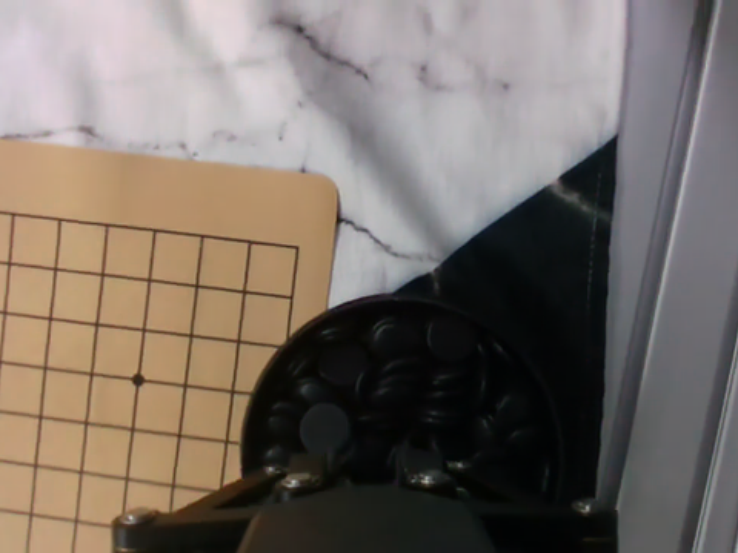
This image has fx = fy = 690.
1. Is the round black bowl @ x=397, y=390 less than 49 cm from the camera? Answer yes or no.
yes
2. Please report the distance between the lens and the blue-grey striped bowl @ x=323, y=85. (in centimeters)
not in frame
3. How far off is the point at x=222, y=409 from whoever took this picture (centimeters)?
32.9
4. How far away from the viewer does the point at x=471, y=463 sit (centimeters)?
28.3
